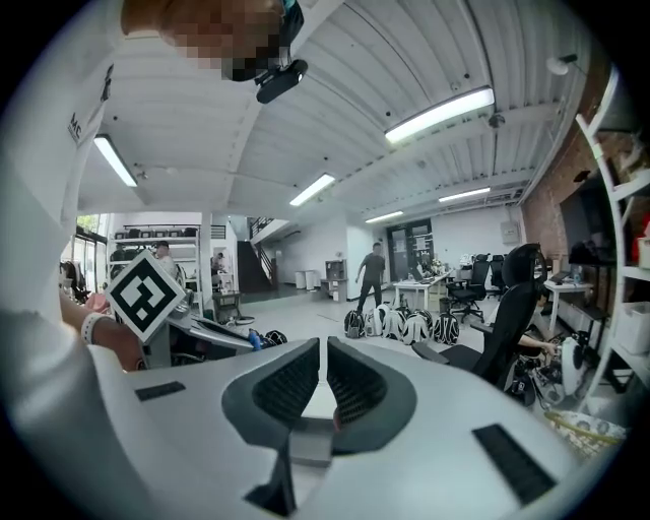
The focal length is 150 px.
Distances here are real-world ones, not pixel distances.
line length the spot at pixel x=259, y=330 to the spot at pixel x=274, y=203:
9.7 feet.
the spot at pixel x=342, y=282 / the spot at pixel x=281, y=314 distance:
6.3 feet.
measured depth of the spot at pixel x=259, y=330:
8.2 feet.
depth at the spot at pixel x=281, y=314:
11.2 feet.
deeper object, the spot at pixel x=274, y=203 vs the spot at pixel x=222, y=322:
The spot at pixel x=274, y=203.
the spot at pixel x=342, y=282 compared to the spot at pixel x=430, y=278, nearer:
The spot at pixel x=430, y=278.
